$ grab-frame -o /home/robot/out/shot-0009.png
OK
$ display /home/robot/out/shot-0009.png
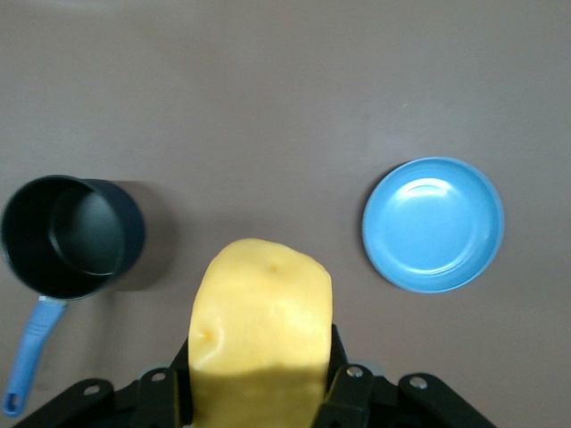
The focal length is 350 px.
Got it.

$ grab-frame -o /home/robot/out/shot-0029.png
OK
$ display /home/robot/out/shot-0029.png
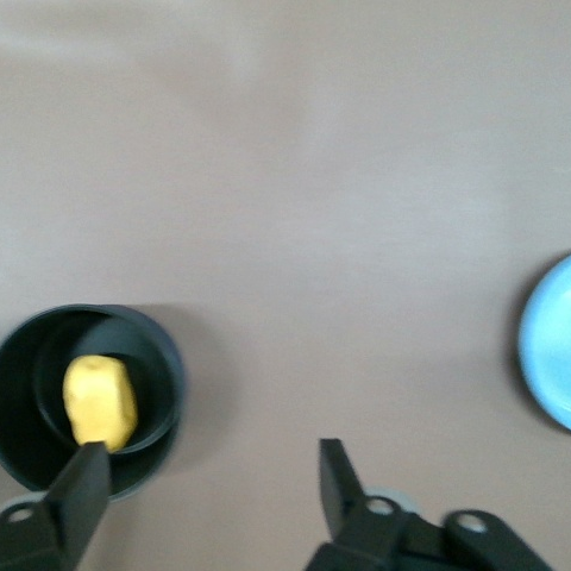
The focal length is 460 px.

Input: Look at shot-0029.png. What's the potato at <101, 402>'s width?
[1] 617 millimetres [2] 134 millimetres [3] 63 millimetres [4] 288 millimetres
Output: 3
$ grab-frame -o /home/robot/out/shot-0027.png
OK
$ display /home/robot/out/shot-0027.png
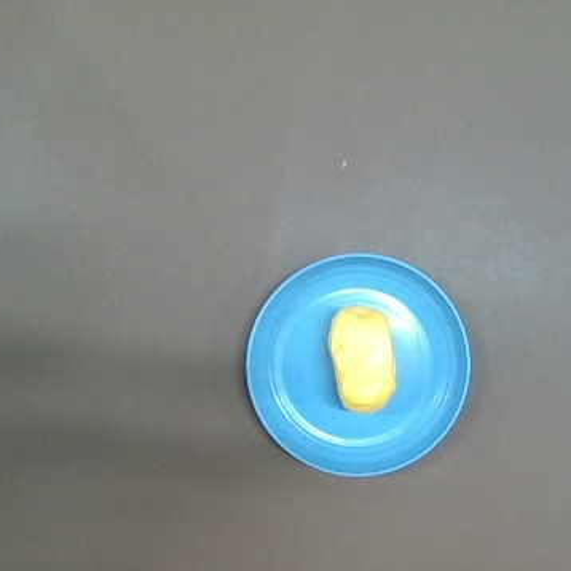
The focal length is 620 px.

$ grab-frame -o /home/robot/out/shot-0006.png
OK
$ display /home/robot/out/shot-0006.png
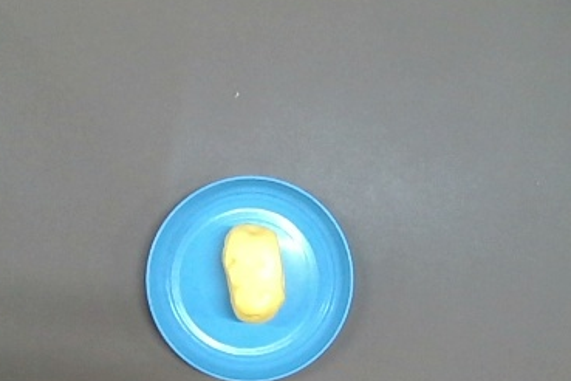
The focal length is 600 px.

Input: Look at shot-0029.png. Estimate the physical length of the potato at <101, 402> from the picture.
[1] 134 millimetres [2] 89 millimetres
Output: 2
